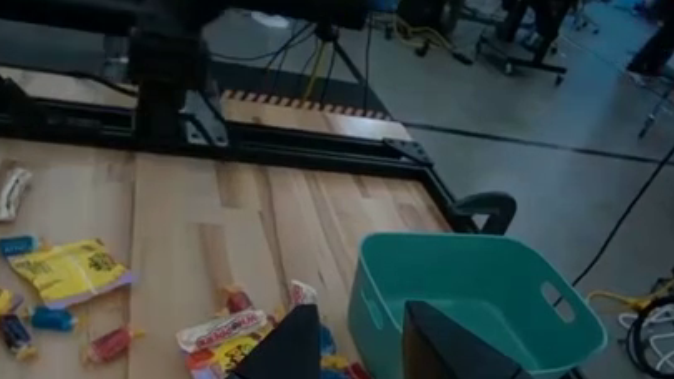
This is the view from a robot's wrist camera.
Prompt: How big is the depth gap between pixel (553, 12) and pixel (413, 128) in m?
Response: 1.497 m

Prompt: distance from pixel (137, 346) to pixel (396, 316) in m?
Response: 0.240 m

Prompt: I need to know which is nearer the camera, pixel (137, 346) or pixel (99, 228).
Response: Pixel (137, 346)

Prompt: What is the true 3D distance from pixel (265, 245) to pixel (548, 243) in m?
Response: 2.205 m

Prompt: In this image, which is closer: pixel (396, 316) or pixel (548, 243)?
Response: Pixel (396, 316)

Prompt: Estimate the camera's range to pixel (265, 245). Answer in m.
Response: 0.559 m

